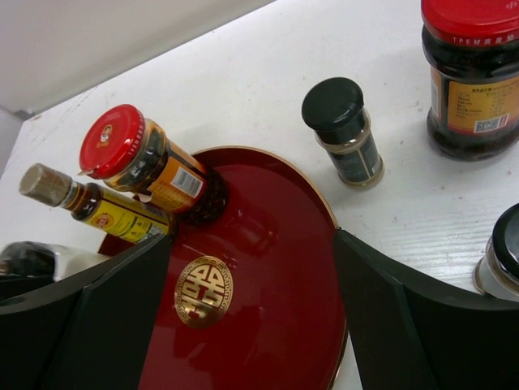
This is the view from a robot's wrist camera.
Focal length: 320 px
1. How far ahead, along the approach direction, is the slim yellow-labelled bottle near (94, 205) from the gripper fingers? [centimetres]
9.3
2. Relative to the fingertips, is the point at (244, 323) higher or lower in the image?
lower
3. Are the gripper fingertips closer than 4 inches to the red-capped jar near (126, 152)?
no
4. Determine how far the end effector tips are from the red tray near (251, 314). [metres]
0.159
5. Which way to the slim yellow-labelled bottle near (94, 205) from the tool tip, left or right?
left
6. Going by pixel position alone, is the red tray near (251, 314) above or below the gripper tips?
below
